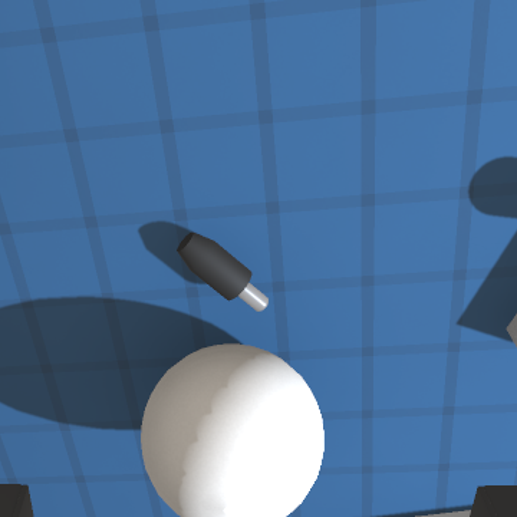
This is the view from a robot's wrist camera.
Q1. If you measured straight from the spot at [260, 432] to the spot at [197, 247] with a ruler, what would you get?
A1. 56 mm

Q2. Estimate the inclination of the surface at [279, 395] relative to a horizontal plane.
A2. 76°

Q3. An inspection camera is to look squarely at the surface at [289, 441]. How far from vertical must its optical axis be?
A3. 52°

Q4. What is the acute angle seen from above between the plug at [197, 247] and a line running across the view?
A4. 44°

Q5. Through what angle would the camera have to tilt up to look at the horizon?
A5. 60°

